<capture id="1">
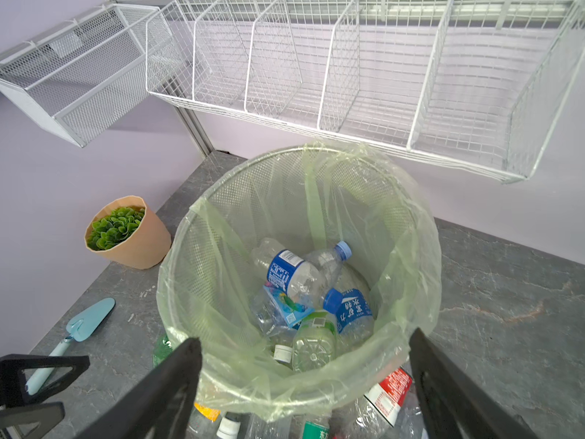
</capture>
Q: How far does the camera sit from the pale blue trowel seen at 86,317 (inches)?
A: 22.3 in
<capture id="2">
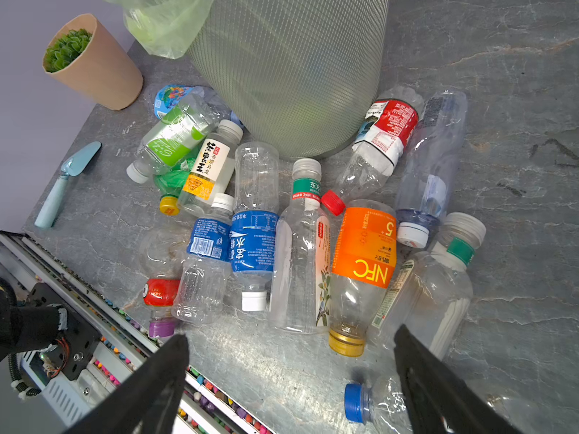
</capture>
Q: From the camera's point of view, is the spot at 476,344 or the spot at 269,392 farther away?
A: The spot at 269,392
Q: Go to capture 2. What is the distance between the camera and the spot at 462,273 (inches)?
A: 9.6 in
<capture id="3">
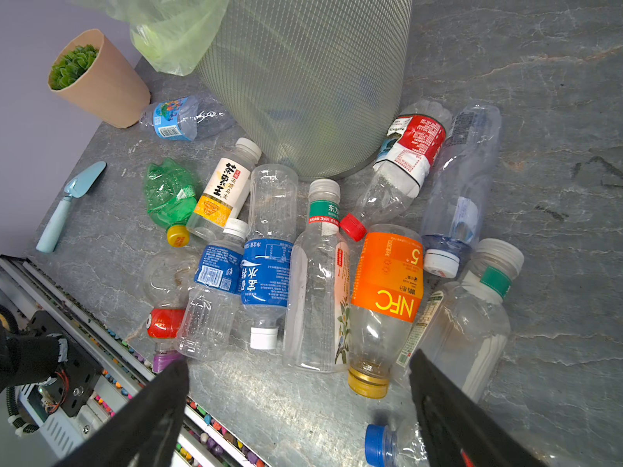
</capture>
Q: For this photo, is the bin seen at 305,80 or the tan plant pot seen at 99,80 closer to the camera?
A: The bin
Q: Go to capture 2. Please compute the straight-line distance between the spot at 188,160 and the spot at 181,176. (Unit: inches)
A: 1.1 in
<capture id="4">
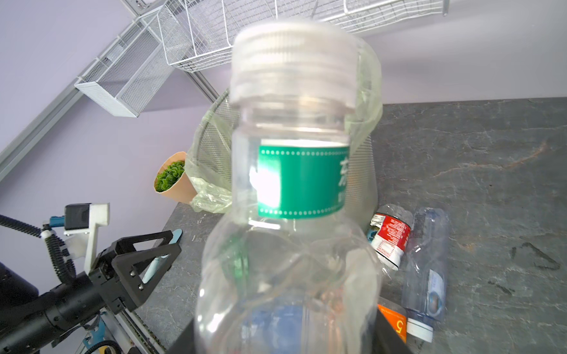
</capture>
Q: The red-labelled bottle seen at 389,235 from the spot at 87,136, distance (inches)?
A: 30.3 in
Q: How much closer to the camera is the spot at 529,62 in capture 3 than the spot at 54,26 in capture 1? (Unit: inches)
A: 5.2 in
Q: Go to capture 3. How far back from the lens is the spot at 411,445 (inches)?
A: 9.4 in
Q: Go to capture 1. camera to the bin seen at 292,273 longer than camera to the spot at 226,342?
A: Yes
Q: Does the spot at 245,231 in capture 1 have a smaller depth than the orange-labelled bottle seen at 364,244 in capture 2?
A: No
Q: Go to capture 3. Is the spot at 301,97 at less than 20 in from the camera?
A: Yes
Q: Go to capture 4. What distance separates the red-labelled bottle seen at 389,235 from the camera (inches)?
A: 14.2 in
